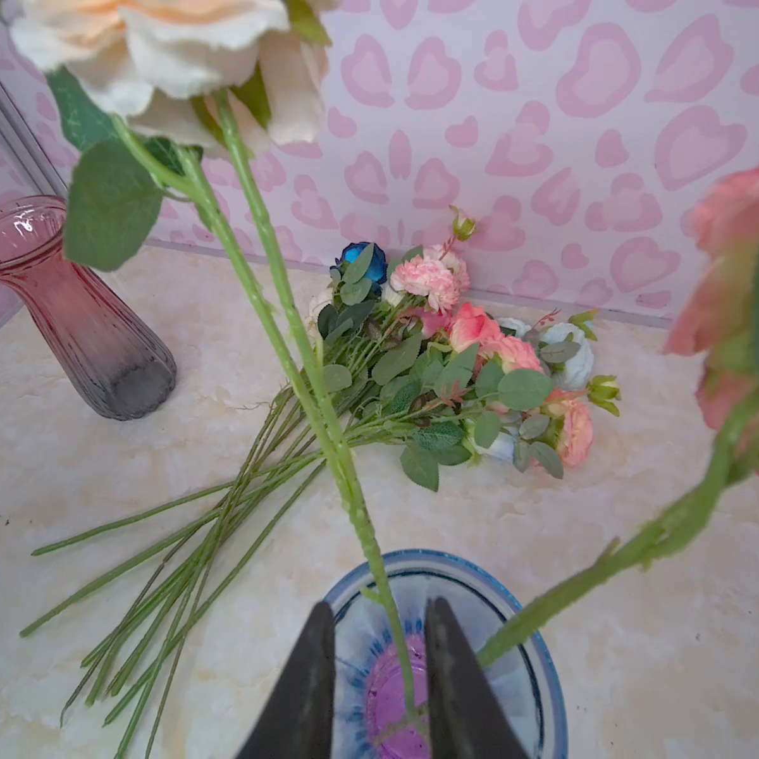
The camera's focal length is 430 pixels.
Swinging the camera to the right, is the vase seen at (549, 684) lost from view earlier or later than the middle of the current shot?
later
If the gripper must move away from the vase seen at (549, 684), should it shift right or left in this view?
left
